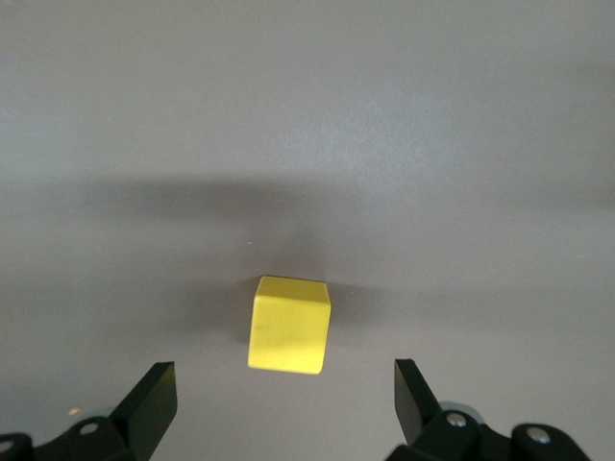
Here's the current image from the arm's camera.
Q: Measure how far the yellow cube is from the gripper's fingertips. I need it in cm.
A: 7.5 centimetres
